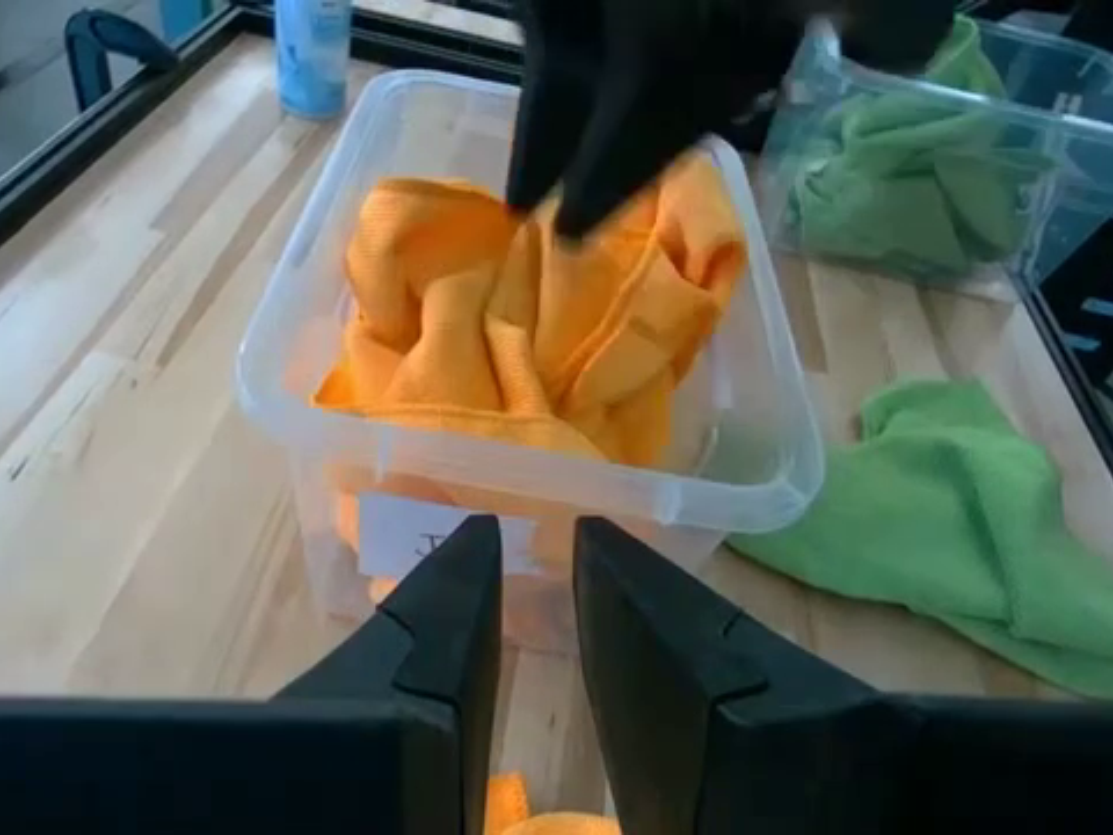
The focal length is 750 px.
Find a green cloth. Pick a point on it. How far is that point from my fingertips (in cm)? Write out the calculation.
Where the fingertips would meet: at (545, 555), depth: about 11.0 cm
Green cloth: at (930, 534), depth: about 37.3 cm
Forward = object depth - fingertip depth = 37.3 - 11.0 = 26.3 cm
Right of the fingertips: about 21.8 cm
Down from the fingertips: about 3.6 cm
Total distance = sqrt(forward^2 + right^2 + down^2) = sqrt(26.3^2 + 21.8^2 + 3.6^2) = 34.3 cm
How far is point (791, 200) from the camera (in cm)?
59.4
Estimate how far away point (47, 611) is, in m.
0.321
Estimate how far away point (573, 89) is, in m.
0.260
